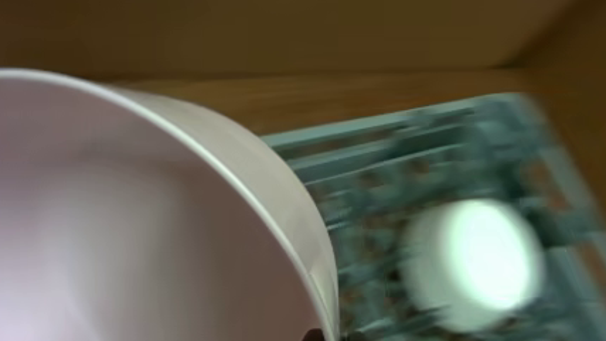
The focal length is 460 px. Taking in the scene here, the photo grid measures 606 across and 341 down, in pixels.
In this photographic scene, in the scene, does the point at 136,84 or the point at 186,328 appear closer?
the point at 186,328

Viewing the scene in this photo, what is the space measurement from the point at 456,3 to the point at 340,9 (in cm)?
14.2

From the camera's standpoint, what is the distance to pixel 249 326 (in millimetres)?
125

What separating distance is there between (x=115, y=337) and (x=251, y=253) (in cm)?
4.9

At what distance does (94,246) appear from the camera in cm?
13.5

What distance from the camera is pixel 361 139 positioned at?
39.2cm

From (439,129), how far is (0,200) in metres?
0.39

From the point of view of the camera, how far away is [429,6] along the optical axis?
0.48 metres

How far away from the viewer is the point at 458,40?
1.803 ft

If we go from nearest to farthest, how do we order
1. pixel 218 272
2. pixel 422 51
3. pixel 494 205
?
pixel 218 272 < pixel 494 205 < pixel 422 51

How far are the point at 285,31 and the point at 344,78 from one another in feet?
0.34

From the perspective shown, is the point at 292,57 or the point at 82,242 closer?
the point at 82,242

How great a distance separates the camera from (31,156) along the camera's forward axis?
11.8 cm

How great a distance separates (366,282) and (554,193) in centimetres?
21.9

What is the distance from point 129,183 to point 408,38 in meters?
0.44

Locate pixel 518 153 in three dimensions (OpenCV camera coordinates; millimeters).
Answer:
(227, -18, 469)

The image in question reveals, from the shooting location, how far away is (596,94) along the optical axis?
0.56m

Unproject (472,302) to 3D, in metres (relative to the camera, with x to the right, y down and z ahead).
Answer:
(0.136, 0.106, 0.356)

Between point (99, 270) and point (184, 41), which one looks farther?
point (184, 41)

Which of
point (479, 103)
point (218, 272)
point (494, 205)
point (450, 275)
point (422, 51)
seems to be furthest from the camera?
point (422, 51)

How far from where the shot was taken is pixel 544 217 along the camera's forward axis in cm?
45.2

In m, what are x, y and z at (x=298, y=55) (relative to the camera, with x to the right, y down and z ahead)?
(-0.004, -0.117, 0.476)

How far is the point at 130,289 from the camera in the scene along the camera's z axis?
5.40 inches
